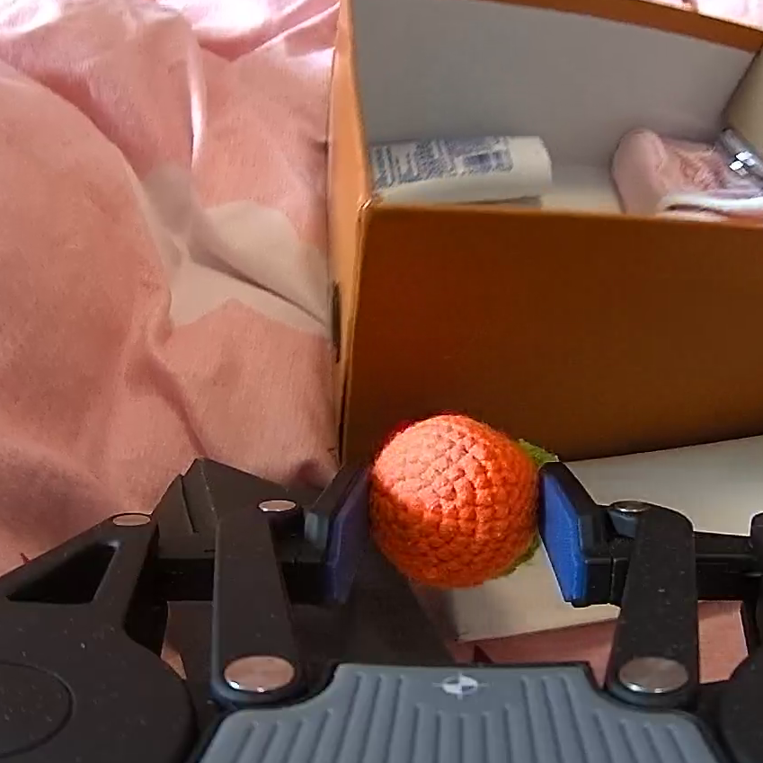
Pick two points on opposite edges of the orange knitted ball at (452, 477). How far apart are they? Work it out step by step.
Actual size ≈ 3.8 cm
Opposite edges: (452, 415), (452, 587)
Size in pixels = 587 − 415 = 172 px
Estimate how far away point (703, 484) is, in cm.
23.3
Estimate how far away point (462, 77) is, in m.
0.350
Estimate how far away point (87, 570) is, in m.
0.080
